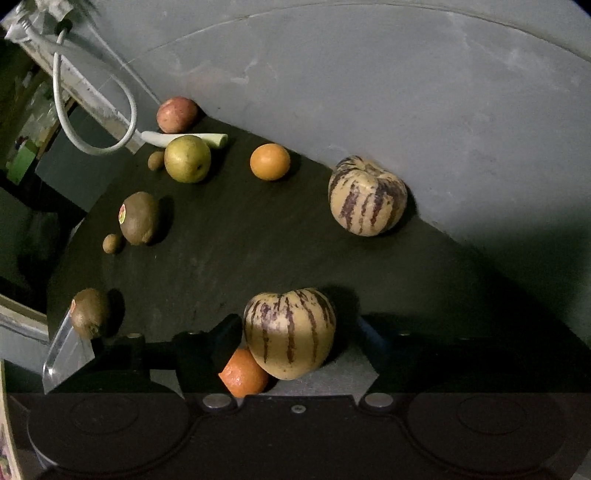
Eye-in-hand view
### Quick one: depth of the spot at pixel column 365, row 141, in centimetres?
~15.6 centimetres

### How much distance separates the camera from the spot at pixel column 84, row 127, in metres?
~0.714 metres

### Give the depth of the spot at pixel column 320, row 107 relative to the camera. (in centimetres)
~15.7 centimetres

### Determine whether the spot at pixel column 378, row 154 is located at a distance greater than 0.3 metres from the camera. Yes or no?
no

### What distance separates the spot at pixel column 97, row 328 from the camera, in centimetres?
~22.7 centimetres

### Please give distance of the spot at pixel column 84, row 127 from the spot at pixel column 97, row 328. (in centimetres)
~93.9 centimetres

